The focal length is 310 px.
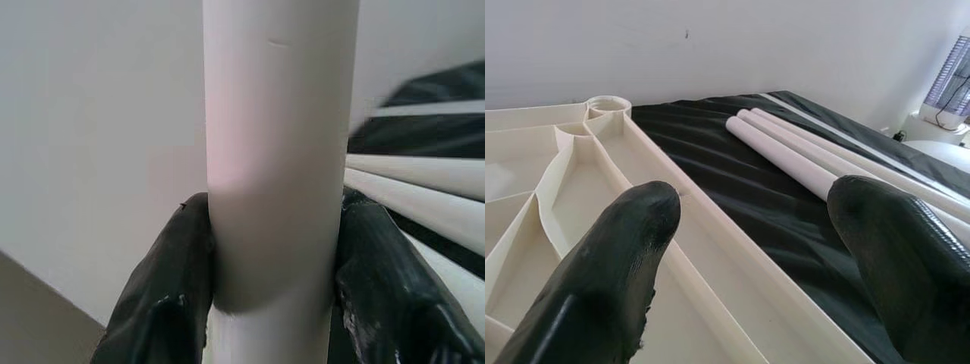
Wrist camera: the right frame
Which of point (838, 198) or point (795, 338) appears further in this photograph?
point (795, 338)

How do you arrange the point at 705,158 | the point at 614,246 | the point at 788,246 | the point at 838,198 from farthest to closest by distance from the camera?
the point at 705,158 > the point at 788,246 > the point at 838,198 > the point at 614,246

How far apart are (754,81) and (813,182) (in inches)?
18.64

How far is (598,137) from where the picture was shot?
0.367 m

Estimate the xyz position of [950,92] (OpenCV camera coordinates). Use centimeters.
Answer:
(86.2, -34.9, 119.8)

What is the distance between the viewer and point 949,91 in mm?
1200

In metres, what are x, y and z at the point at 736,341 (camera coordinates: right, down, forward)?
(0.004, 0.110, 0.211)

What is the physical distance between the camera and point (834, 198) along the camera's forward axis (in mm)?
98

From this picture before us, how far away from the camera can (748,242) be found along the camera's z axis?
26.2 cm

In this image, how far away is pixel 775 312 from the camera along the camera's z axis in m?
0.231

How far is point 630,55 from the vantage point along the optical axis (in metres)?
0.517

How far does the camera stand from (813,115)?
72.7 cm

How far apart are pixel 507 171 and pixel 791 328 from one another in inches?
12.37

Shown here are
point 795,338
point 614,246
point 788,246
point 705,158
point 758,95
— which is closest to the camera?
point 614,246

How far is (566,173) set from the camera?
0.303 m

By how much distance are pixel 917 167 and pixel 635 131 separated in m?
0.522

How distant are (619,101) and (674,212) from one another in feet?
1.200

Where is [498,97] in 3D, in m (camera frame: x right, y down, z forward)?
(-0.311, -0.113, 0.412)

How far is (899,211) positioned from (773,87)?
79.9 centimetres

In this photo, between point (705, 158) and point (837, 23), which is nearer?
point (705, 158)

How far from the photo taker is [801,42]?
80.6 cm

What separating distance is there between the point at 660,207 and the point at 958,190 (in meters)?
0.624

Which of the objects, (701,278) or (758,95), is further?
(758,95)
